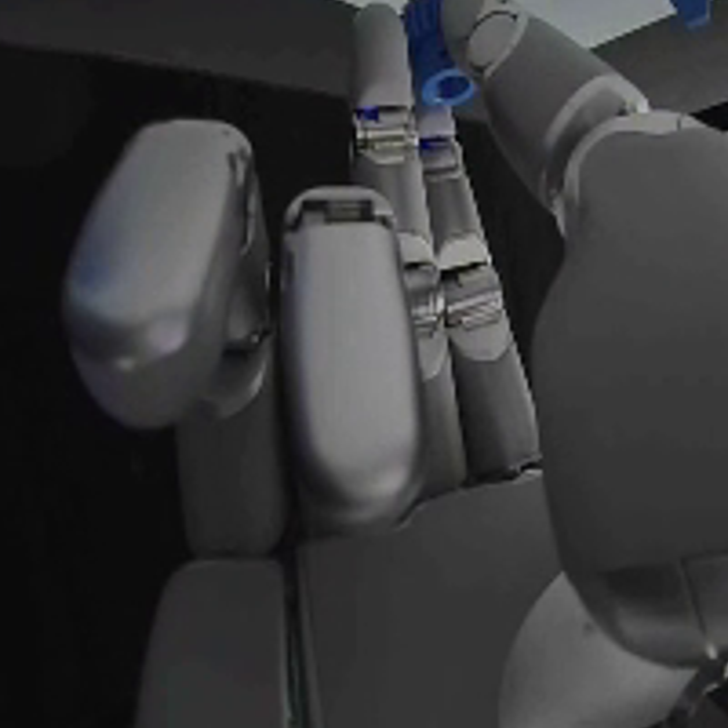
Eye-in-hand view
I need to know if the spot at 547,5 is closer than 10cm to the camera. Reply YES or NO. NO.
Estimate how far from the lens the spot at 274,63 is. 22.1cm.
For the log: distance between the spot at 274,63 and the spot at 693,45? 28.9cm.
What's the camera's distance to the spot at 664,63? 29.1cm.
